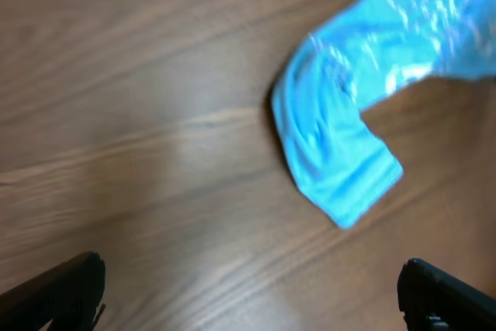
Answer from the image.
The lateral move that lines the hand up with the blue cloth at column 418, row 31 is 19.3 centimetres right.
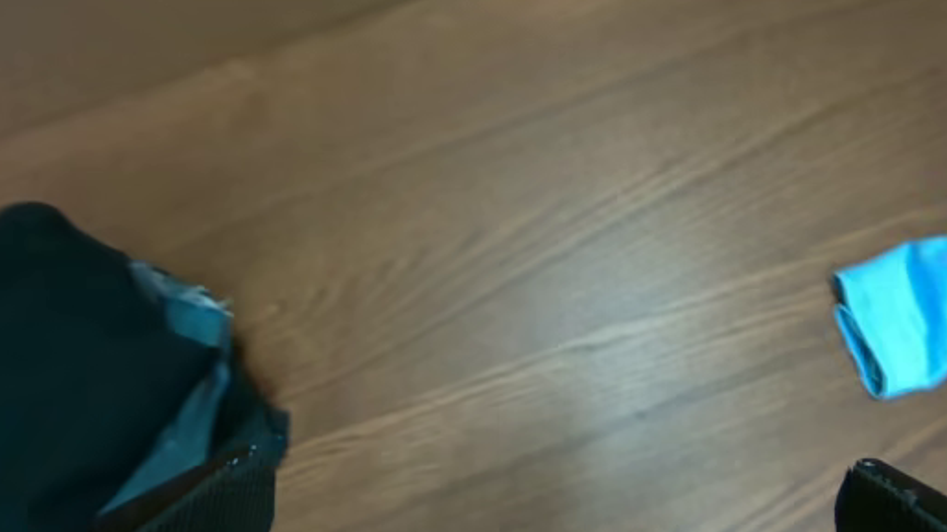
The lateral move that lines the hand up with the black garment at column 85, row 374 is 25.3 centimetres left.
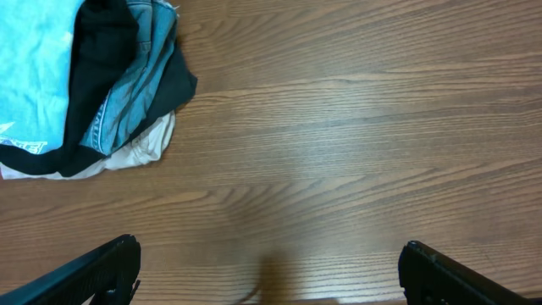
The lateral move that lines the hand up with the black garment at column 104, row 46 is 18.0 centimetres left.
